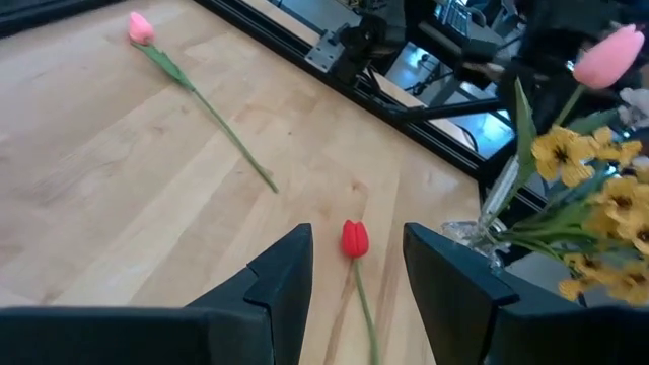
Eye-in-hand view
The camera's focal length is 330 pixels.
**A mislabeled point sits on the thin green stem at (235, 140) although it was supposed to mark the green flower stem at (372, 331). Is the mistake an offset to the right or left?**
Left

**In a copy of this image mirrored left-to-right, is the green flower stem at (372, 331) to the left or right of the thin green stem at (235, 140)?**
Left

